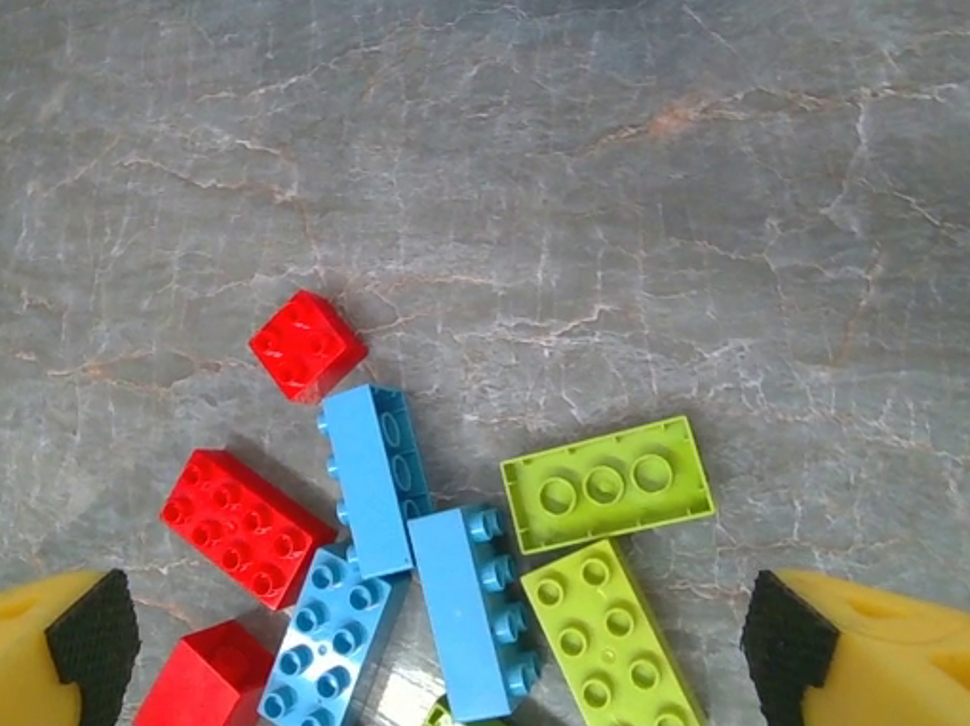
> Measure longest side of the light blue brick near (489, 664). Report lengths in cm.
close to 6.3 centimetres
